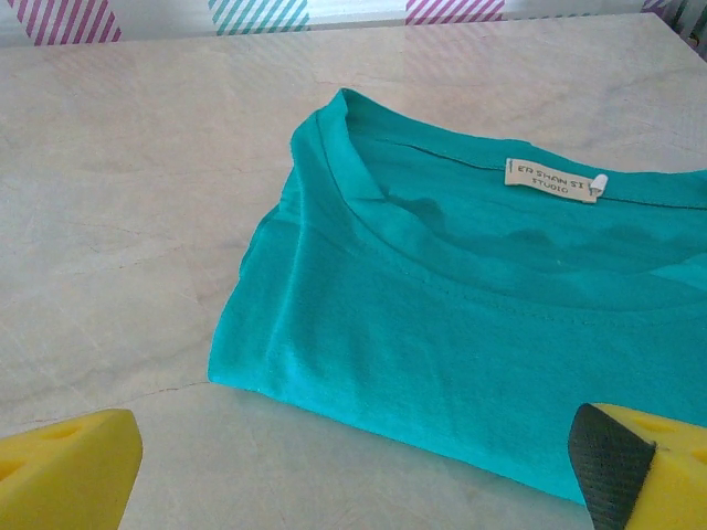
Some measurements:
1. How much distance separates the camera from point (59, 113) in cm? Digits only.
31.6
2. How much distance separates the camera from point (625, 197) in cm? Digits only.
17.5
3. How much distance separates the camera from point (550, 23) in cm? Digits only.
36.2
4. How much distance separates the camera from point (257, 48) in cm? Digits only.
36.4
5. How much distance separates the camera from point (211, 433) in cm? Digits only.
16.1
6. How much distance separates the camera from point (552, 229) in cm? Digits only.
16.4
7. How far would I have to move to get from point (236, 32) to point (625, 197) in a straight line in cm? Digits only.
36.2
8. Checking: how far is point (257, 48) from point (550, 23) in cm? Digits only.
24.7
